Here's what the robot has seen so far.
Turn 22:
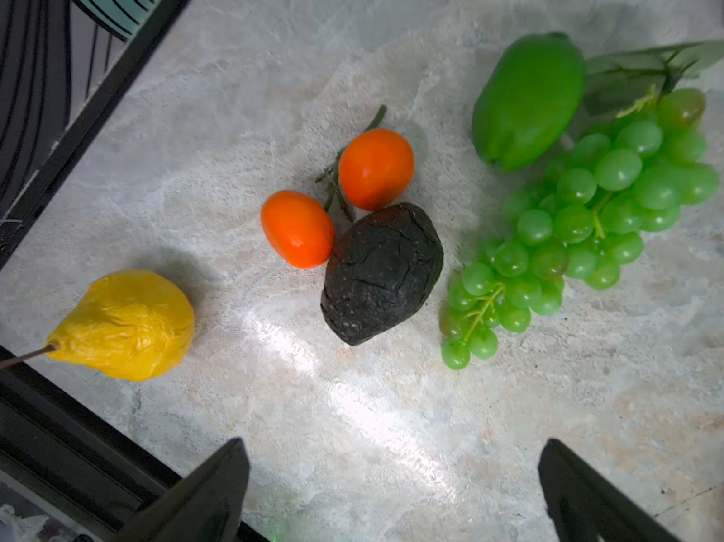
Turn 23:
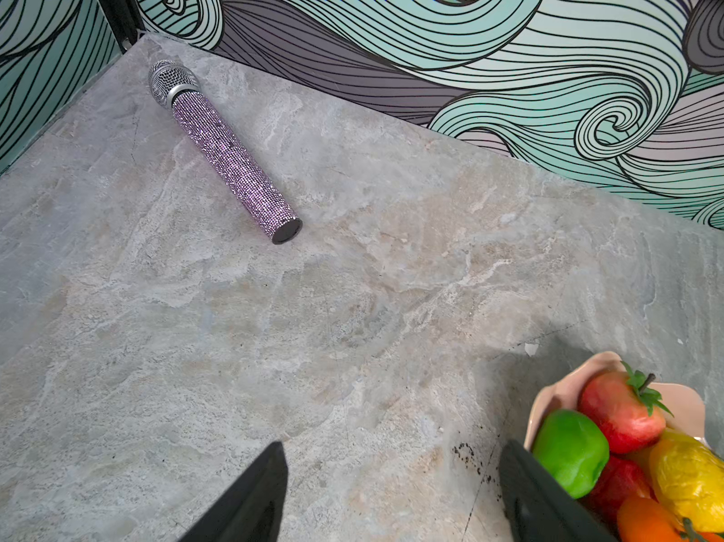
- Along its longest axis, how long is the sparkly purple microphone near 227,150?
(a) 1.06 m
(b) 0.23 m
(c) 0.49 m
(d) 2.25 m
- b
